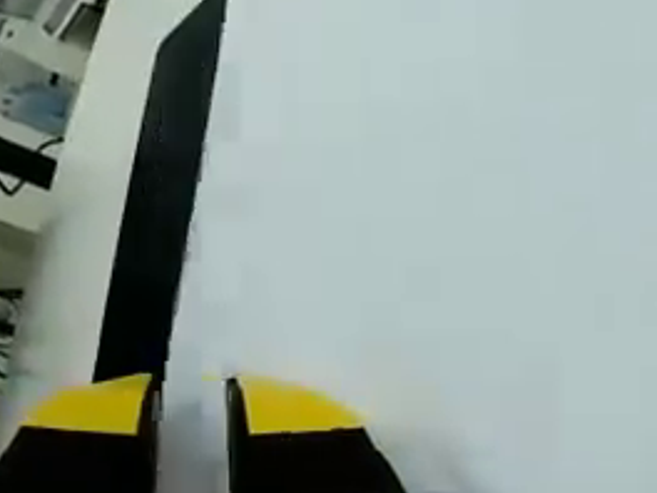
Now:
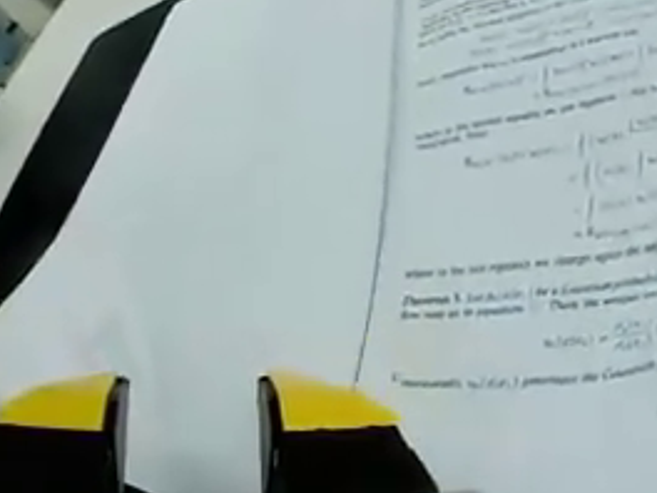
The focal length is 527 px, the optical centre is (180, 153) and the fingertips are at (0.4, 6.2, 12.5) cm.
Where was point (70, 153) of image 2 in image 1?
[171, 174]
